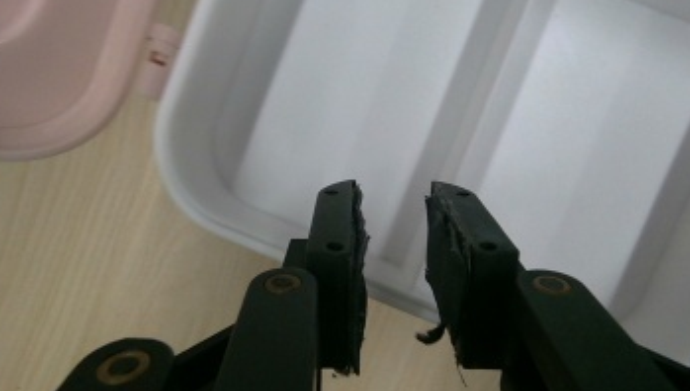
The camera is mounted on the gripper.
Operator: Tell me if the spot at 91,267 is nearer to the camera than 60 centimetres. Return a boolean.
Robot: True
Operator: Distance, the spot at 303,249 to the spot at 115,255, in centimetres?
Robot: 20.9 centimetres or so.
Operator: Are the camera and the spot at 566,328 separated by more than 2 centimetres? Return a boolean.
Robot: True
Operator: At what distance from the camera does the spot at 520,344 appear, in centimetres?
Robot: Looks like 7.1 centimetres.
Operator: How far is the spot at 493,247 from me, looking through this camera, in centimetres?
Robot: It's about 7.8 centimetres away.
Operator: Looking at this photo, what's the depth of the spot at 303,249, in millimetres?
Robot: Approximately 88 millimetres.
